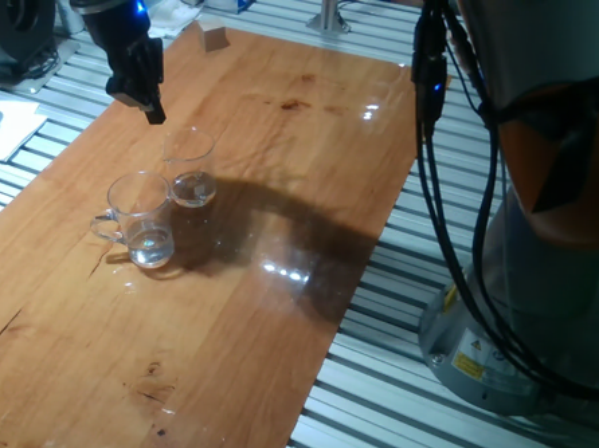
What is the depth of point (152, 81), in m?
0.805
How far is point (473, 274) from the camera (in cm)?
70.0
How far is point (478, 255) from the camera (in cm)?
69.8
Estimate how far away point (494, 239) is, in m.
0.684
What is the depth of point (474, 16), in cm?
49.7
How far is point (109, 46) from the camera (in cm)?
73.3
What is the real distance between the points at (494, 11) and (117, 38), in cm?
42.5
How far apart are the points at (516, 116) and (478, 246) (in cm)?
23.7
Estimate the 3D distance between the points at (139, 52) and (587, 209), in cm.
53.4
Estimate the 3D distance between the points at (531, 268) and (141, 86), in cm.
50.6
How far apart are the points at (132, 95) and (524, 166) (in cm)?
46.1
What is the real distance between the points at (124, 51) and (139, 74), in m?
0.037
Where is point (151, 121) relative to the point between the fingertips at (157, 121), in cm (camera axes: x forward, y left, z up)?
-1.8, 0.7, -0.4
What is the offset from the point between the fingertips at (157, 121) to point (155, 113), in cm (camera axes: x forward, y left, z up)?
-2.2, 0.1, 0.7
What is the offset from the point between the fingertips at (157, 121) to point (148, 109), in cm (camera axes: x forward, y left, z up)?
-3.2, 0.8, 1.0
